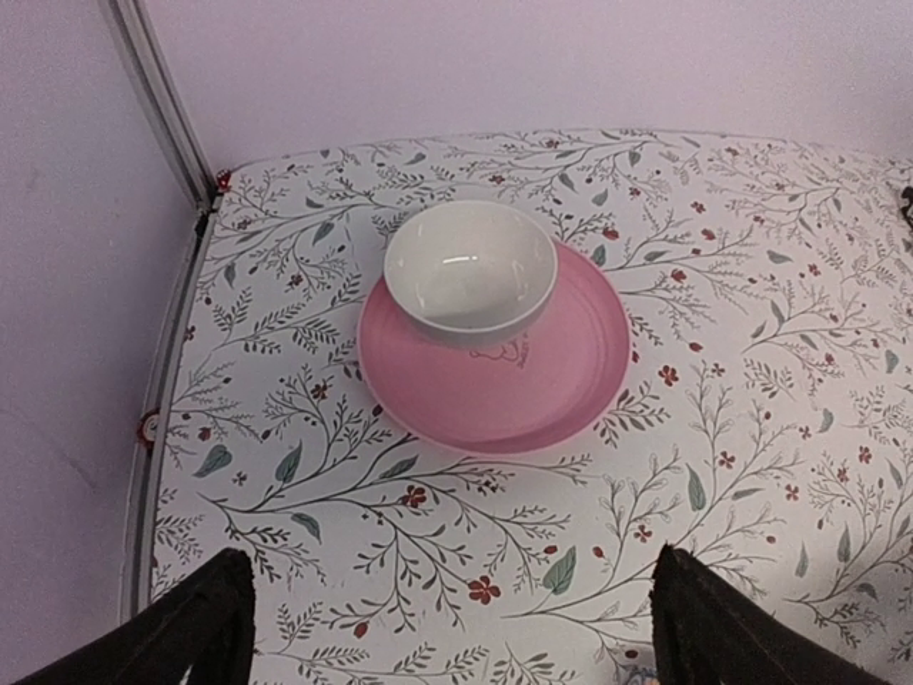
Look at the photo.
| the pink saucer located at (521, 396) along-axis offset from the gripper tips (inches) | 8.9 |
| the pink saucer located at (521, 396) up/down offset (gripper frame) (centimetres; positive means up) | -9.6 |
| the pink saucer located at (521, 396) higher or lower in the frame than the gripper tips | higher |
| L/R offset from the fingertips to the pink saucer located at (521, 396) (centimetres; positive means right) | 4.8 |
